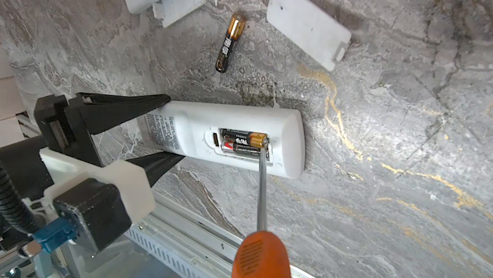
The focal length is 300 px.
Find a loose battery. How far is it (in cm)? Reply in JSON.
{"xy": [229, 44], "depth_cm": 22.0}
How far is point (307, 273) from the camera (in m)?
0.28
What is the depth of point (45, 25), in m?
0.41
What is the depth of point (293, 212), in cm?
25.7
